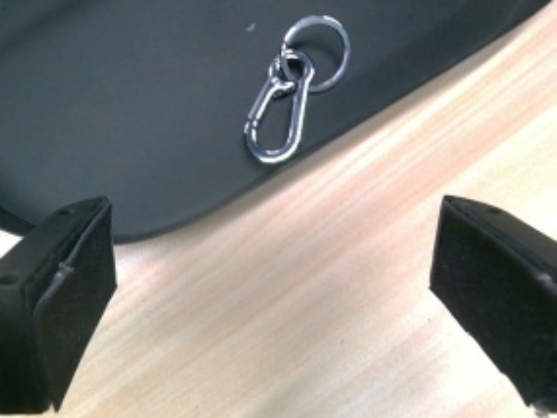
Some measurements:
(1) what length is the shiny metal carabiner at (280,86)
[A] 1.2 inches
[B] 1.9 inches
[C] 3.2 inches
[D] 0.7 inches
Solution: [B] 1.9 inches
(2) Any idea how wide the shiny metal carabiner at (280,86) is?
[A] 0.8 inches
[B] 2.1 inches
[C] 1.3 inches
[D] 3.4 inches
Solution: [A] 0.8 inches
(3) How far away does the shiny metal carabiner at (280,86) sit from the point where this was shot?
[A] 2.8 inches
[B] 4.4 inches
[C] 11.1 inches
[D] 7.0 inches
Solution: [D] 7.0 inches
